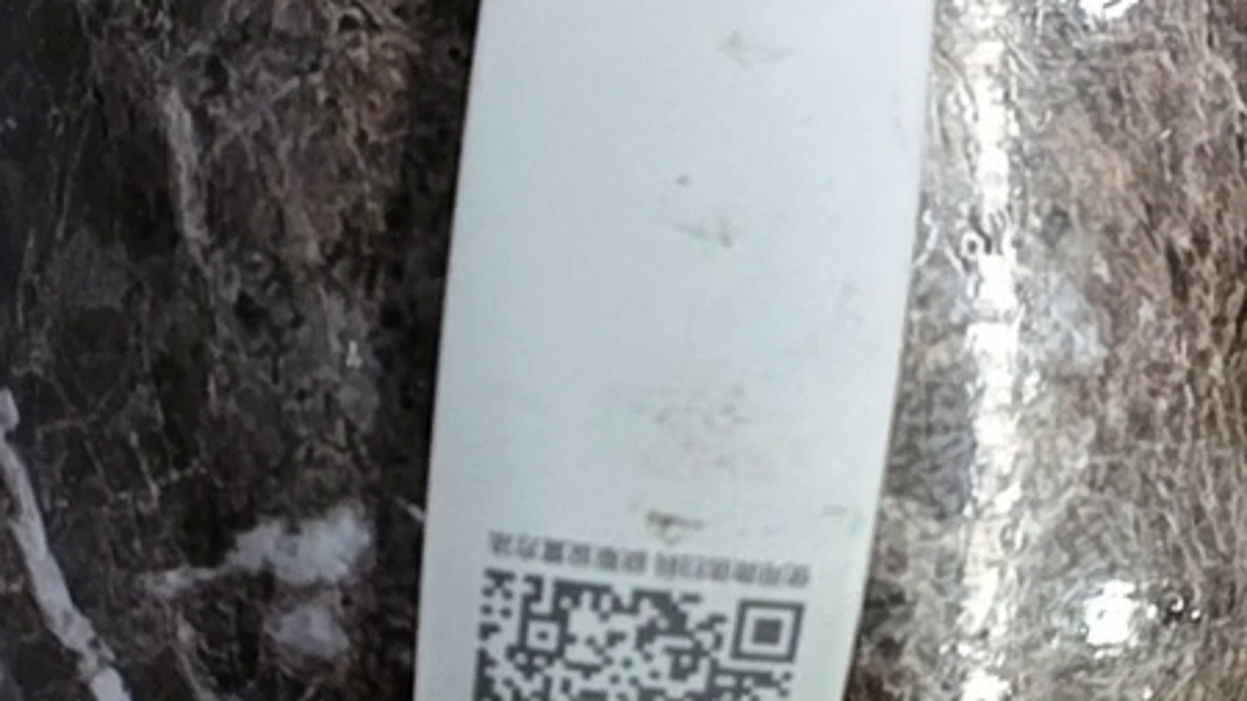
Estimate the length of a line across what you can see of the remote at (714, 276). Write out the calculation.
Physical size ≈ 3.4 cm
Opposite edges: (449, 249), (904, 297)
Size in the image = sqrt((904 - 449)^2 + (297 - 249)^2) = 458 px
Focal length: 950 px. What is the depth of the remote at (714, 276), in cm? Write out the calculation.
Depth = focal length * physical size / size in the image = 950 * 3.4 / 458 = 7.1 cm
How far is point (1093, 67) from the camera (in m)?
0.089
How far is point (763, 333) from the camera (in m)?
0.070
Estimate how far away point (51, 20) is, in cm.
8.9
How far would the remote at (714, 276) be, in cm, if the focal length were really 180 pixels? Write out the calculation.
Depth = focal length * physical size / size in the image = 180 * 3.4 / 458 = 1.3 cm
